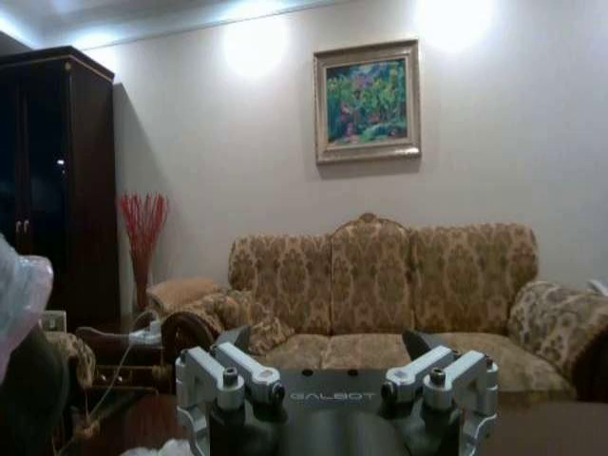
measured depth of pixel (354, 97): 2.47 metres
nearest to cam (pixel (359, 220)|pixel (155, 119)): Pixel (359, 220)
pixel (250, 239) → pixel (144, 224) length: 1.01 metres
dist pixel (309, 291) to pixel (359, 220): 0.57 metres
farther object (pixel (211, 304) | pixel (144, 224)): Pixel (144, 224)
